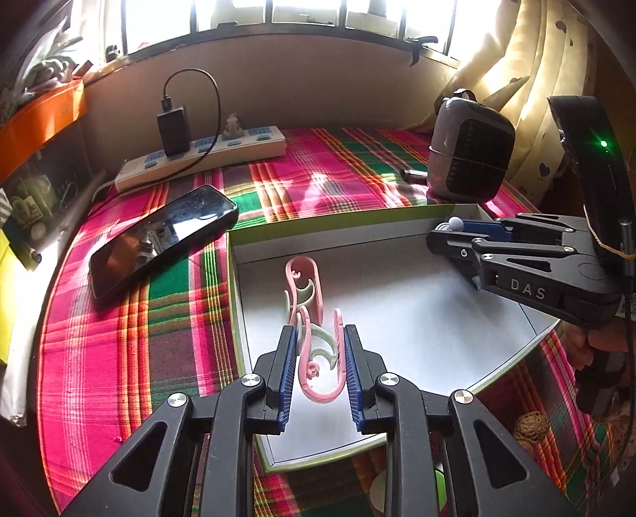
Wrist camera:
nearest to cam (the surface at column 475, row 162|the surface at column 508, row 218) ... the surface at column 508, row 218
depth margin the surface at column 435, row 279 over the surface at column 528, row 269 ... 10.5 cm
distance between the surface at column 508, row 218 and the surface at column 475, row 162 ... 11.9 cm
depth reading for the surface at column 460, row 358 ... 14.4 cm
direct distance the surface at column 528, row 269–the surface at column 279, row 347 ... 12.0 cm
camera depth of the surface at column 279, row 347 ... 9.8 cm
